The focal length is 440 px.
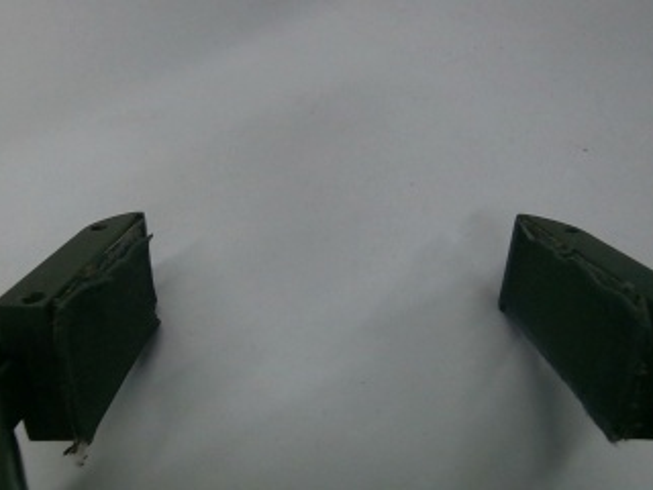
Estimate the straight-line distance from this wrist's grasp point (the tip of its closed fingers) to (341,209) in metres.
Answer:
0.016

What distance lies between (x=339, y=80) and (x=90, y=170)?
75 millimetres

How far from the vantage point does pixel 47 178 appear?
0.361 ft

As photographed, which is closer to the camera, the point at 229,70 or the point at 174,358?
the point at 174,358

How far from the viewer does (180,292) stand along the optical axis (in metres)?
0.100

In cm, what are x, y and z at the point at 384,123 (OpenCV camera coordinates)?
(1.6, -3.5, 12.7)

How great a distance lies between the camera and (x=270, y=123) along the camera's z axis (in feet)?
0.405

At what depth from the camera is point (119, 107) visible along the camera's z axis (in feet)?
0.400

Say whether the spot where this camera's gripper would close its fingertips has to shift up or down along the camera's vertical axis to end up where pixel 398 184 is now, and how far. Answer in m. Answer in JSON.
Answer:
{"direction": "up", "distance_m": 0.022}

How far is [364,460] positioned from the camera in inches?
3.48

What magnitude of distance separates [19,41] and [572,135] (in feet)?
0.553

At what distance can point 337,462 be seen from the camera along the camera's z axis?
88mm

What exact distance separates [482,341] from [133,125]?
0.348 ft

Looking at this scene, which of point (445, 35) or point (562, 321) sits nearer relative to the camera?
point (562, 321)

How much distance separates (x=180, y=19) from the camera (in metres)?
0.139

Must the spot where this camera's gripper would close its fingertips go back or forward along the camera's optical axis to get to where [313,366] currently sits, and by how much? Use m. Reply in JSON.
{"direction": "back", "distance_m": 0.018}

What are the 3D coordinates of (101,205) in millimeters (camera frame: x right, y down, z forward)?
(-57, -10, 108)

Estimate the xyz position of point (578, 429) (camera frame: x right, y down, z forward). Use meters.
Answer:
(0.052, 0.038, 0.095)

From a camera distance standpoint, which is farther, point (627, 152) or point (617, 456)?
point (627, 152)

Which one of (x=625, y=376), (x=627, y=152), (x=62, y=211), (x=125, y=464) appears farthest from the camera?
(x=627, y=152)

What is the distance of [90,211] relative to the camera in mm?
107

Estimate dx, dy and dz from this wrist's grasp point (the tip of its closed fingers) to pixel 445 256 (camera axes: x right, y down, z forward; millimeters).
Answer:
(26, -4, -3)

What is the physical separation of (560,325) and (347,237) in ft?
0.164

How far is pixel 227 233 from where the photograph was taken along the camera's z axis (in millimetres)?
107

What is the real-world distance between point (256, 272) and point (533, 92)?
100 mm

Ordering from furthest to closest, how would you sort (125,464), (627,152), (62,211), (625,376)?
(627,152), (62,211), (125,464), (625,376)

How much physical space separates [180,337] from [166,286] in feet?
0.042
